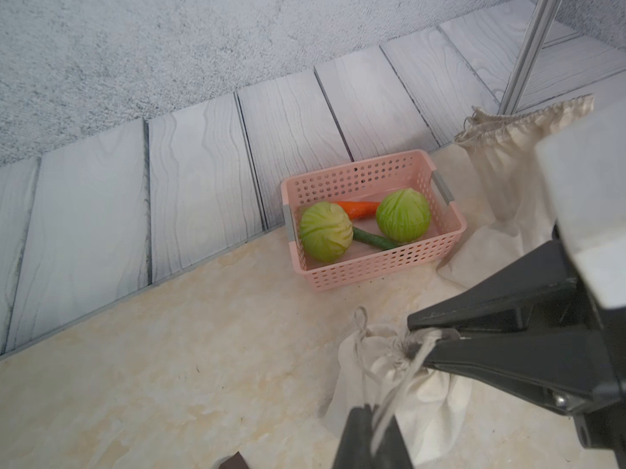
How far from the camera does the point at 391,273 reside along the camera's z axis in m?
0.497

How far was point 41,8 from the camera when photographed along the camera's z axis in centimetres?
36.0

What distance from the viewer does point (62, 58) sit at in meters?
0.393

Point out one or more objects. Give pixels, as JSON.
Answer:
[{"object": "drawstring", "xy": [404, 381]}]

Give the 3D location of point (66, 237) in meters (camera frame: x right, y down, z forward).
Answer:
(-0.340, 0.007, 0.475)

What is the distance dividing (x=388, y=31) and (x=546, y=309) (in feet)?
1.714

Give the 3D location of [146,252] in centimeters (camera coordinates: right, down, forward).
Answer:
(-26.7, 3.0, 53.0)

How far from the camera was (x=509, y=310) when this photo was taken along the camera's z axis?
0.361ft

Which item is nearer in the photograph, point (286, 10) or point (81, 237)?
point (286, 10)

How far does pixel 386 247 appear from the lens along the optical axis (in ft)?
1.638

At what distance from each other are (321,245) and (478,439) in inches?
13.59

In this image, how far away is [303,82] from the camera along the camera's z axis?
49.0cm

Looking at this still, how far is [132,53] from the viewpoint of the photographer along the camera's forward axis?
1.322 ft

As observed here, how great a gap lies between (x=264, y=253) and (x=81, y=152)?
0.278 meters

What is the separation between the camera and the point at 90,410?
46.1 centimetres

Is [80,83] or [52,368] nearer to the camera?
[80,83]

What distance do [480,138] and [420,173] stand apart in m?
0.184

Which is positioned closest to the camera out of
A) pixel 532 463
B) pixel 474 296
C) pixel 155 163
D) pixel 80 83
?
pixel 474 296
